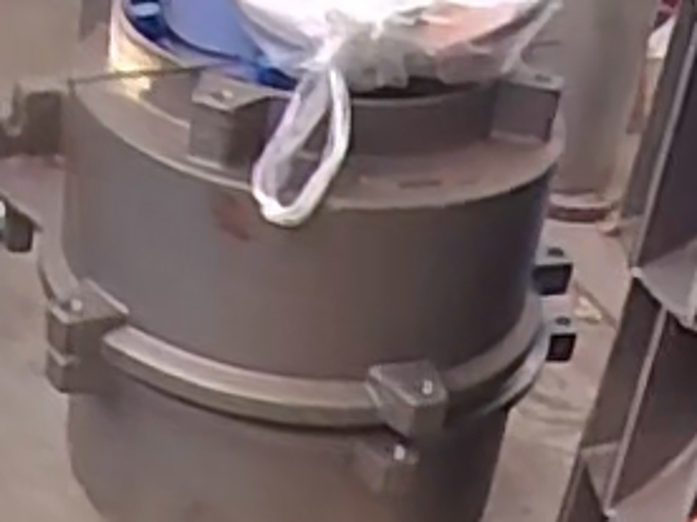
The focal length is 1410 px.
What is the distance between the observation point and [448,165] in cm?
70.6

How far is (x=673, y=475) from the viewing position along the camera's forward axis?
0.728 meters

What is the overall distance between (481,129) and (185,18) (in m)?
0.163

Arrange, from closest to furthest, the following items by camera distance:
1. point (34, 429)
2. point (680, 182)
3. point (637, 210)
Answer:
point (680, 182)
point (637, 210)
point (34, 429)

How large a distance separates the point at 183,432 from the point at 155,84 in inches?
7.29

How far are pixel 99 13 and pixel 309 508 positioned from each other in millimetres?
298

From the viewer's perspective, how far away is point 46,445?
0.906 metres

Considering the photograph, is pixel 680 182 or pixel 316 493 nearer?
pixel 680 182

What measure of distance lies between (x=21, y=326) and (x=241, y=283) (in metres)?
0.366

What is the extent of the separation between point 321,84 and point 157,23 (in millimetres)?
112

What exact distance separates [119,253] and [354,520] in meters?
0.188

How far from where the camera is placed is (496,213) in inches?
27.54

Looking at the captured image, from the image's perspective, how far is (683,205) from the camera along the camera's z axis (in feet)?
2.198

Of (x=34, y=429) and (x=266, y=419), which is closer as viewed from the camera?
(x=266, y=419)

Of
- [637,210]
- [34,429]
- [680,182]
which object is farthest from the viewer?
[34,429]

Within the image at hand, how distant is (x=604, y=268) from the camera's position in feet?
4.204

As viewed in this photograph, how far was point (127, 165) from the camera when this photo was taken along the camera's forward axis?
68.0cm

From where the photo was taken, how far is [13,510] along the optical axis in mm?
851

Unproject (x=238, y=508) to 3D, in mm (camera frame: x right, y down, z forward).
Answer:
(-59, 133, 756)

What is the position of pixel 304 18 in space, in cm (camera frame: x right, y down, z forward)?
(-2.1, -11.6, 67.8)

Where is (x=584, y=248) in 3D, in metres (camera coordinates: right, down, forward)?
(0.209, -0.011, 1.267)

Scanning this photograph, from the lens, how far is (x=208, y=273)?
0.685 m

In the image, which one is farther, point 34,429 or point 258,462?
point 34,429
